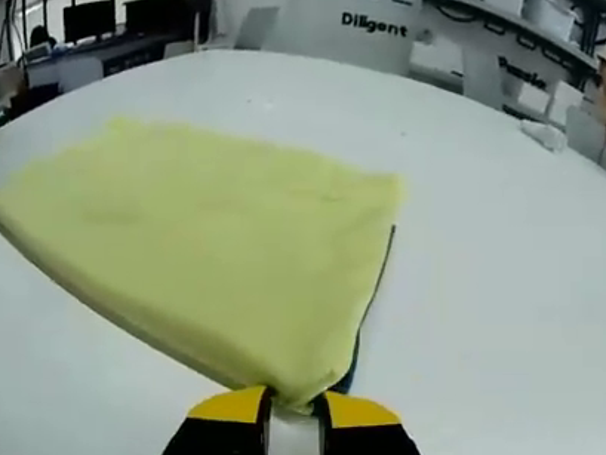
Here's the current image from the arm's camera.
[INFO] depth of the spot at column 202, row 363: 130 millimeters.
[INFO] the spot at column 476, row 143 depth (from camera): 449 millimeters.
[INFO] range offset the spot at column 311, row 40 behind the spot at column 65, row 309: 2136 millimeters.
